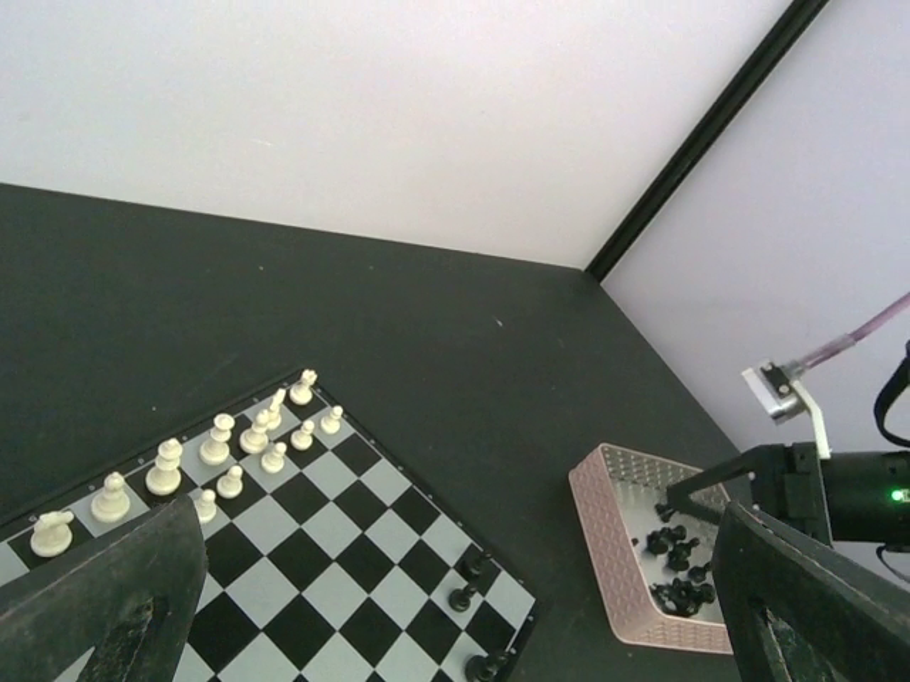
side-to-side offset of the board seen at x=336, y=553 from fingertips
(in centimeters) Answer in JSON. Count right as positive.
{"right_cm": -8.4}
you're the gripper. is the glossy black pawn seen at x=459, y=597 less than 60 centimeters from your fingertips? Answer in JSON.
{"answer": true}
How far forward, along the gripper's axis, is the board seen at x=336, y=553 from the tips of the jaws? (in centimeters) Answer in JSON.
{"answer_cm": 20.2}
